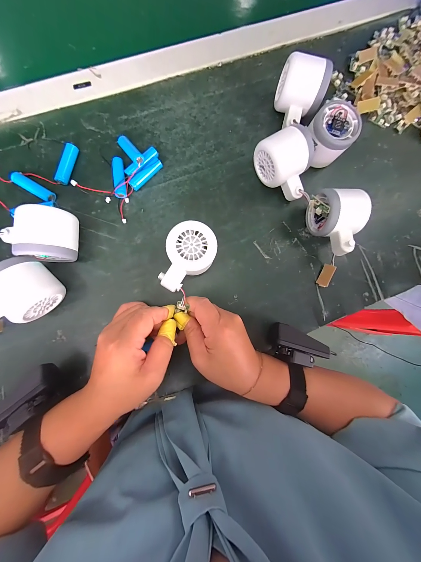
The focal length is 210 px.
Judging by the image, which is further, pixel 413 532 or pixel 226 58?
pixel 226 58

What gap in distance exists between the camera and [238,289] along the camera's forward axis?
28.8 centimetres

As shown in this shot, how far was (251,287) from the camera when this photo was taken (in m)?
0.290

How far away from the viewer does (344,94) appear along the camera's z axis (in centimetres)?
31.4

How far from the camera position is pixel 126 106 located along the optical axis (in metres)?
0.287

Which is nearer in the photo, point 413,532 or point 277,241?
point 413,532

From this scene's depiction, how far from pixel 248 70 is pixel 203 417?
486 millimetres

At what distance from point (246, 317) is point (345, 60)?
1.381ft

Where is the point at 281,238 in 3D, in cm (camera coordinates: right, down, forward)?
(10.2, -6.1, 29.8)

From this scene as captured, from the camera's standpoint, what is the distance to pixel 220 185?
0.968 feet

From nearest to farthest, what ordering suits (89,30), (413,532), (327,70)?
(413,532) → (327,70) → (89,30)

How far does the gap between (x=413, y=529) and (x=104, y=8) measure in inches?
41.09

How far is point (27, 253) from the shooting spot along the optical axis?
22.6 cm

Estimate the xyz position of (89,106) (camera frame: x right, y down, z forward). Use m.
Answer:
(-0.164, -0.236, 0.281)

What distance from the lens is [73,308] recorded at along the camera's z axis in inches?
10.60

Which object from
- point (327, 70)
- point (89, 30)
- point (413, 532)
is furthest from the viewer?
point (89, 30)

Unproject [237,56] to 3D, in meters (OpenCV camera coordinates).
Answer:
(0.040, -0.327, 0.302)

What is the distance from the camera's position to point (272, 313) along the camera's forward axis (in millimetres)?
289

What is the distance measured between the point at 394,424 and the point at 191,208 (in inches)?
13.54

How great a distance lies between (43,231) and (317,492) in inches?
14.43

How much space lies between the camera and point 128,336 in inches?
7.69

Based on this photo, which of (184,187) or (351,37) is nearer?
(184,187)

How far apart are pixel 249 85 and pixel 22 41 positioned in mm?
559
